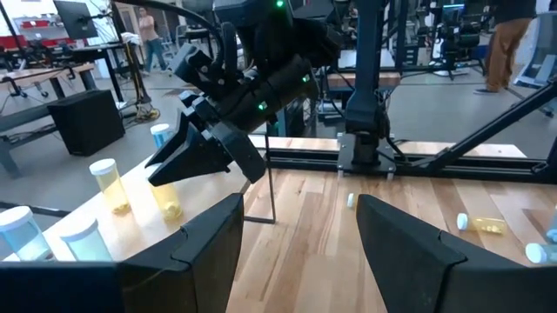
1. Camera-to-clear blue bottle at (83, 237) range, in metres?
Somewhere near 0.22 meters.
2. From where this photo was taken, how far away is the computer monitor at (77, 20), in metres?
It's 3.28 meters away.
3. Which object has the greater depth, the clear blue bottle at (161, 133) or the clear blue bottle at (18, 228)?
The farther one is the clear blue bottle at (161, 133).
